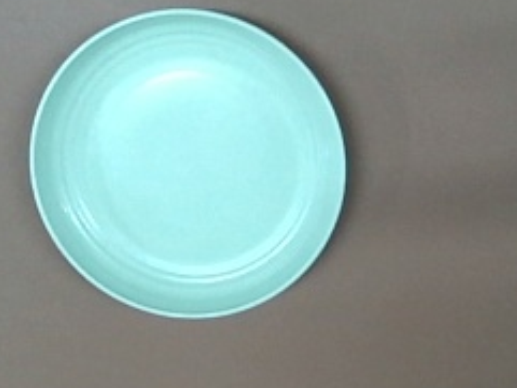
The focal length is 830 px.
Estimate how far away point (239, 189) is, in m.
0.547
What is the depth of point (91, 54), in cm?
51.3
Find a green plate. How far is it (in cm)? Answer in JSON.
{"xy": [187, 163], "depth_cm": 54.4}
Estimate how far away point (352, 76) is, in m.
0.531
